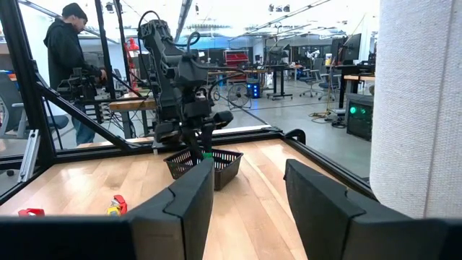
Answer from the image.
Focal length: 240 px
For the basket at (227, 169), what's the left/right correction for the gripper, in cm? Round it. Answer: Left 2 centimeters
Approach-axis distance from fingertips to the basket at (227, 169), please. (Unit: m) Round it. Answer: ~0.35 meters
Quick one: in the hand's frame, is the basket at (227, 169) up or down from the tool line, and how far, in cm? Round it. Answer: Down 20 centimeters
